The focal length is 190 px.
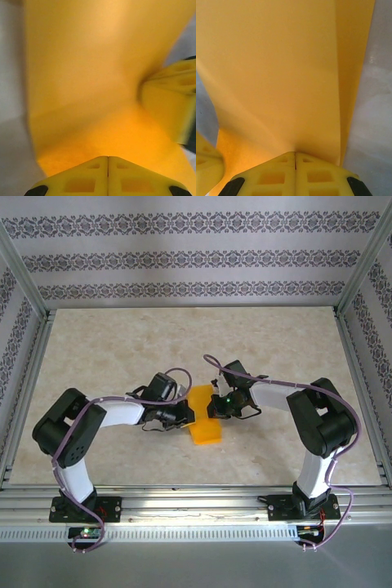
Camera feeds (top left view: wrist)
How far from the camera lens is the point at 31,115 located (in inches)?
3.01

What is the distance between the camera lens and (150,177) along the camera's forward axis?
0.07 metres

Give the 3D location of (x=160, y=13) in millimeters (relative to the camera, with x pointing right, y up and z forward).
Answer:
(38, 51, 114)

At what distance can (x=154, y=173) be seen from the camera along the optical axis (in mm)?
72

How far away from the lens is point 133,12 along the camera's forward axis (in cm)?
9.7

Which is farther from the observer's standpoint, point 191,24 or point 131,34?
point 191,24

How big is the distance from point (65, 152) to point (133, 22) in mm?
75

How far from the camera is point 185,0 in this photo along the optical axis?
5.07 inches

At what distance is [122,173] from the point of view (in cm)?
7.2

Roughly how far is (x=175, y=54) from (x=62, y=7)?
0.10 m

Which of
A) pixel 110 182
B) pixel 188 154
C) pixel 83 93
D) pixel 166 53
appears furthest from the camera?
pixel 188 154

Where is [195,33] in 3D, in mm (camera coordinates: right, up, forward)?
(82, 54, 156)

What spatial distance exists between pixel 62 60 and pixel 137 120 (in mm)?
70

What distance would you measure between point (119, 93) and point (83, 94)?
26 millimetres

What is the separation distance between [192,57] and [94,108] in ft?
0.26

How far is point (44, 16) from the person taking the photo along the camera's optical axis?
0.222 ft

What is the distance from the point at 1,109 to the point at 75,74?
0.105 ft

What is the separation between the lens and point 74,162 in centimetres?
9.9

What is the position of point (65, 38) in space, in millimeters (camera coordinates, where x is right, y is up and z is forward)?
(-13, 24, 76)

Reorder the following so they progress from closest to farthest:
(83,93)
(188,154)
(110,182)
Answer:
(110,182) < (83,93) < (188,154)

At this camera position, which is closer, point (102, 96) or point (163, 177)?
point (163, 177)

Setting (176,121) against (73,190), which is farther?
(176,121)

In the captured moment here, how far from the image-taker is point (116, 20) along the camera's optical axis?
3.59 inches
